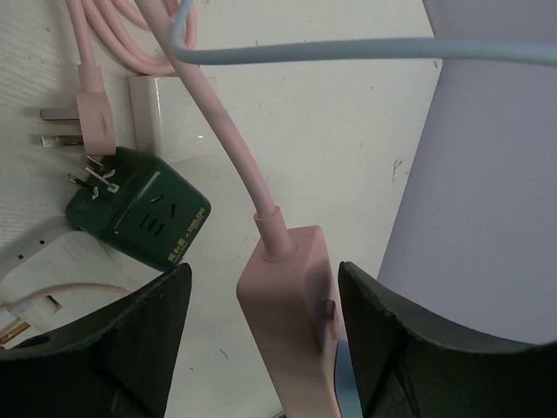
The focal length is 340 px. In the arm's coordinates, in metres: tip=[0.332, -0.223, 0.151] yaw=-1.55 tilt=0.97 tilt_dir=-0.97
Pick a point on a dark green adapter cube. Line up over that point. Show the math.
Dark green adapter cube: at (148, 213)
Where the gripper would land: (265, 267)
Gap right in the picture ≈ -0.005 m
Gap up in the picture ≈ 0.005 m
Picture right, in the arm's axes = (cos(yaw), sin(yaw)) = (cos(-1.55), sin(-1.55)) = (0.021, -1.000)
Picture up, in the arm's axes = (-sin(yaw), cos(yaw)) = (1.000, 0.021)
Move = gap right · picture right + gap up · picture up = -0.005 · (0.021, -1.000) + 0.005 · (1.000, 0.021) = (0.005, 0.005) m
Target = tip + move = (0.332, -0.223) + (0.005, 0.005) = (0.337, -0.218) m
Distance to move = √(0.005² + 0.005²) = 0.007 m
Lined up to begin with (within 0.02 m)? 0.007 < 0.02, so yes
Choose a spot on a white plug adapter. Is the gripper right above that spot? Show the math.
White plug adapter: at (172, 131)
Where the gripper would land: (265, 267)
Gap right in the picture ≈ 0.036 m (as if seen from straight overhead; perspective puts the point's pixel left of the landing spot)
Gap up in the picture ≈ 0.044 m
Picture right, in the arm's axes = (cos(yaw), sin(yaw)) = (cos(-1.55), sin(-1.55)) = (0.021, -1.000)
Picture up, in the arm's axes = (-sin(yaw), cos(yaw)) = (1.000, 0.021)
Move = gap right · picture right + gap up · picture up = 0.036 · (0.021, -1.000) + 0.044 · (1.000, 0.021) = (0.045, -0.035) m
Target = tip + move = (0.332, -0.223) + (0.045, -0.035) = (0.377, -0.258) m
Distance to move = √(0.045² + (-0.035)²) = 0.057 m
Lined up (within 0.02 m)? 0.057 ≥ 0.02, so no
